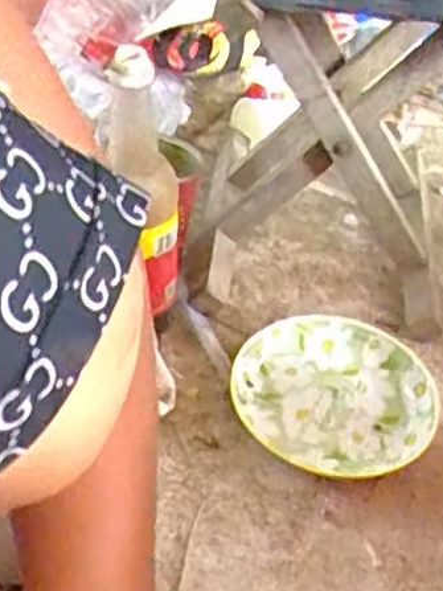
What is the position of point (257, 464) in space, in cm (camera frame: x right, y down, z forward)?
(2.9, 13.9, 64.7)

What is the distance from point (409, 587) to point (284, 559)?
0.302 feet

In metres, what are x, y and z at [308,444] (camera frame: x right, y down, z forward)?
(0.073, 0.126, 0.664)

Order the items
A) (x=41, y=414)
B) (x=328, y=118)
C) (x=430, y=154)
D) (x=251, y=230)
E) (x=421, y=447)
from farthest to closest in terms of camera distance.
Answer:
(x=430, y=154)
(x=251, y=230)
(x=328, y=118)
(x=421, y=447)
(x=41, y=414)

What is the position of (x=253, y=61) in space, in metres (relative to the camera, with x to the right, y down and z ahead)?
(0.044, -0.327, 1.093)

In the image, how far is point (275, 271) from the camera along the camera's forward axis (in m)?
0.850

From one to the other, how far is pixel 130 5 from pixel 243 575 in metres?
0.845

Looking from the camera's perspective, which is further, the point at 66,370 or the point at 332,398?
the point at 332,398

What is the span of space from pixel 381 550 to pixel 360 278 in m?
0.317

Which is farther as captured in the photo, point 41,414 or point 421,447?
point 421,447

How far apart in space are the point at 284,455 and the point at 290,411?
0.160 ft

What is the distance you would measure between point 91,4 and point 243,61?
268 millimetres

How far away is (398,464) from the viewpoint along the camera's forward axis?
0.647 m

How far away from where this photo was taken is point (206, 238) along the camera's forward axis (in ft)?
2.794

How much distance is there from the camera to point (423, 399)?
0.691 meters

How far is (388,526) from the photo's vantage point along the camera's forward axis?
61.2 centimetres

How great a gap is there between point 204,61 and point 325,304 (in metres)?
0.454

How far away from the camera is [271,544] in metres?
0.603

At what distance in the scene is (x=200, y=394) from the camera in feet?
2.304

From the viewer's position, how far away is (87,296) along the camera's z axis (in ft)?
0.566

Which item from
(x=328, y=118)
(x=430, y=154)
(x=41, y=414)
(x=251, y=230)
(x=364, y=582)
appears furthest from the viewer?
(x=430, y=154)

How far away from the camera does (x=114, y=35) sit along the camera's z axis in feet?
3.700

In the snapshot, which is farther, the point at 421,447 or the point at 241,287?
the point at 241,287
